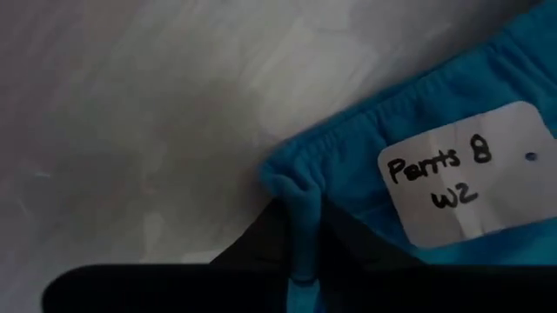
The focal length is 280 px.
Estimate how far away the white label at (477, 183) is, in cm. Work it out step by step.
Actual size ≈ 3.9 cm
Opposite edges: (457, 121), (493, 231)
Apparent size = √((493 − 457)² + (231 − 121)²) = 116 px
Depth = focal length × actual size / apparent size = 280 × 3.9 / 116 = 9.4 cm
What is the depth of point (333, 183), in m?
0.103
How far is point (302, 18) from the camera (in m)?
0.098
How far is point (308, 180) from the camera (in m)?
0.099
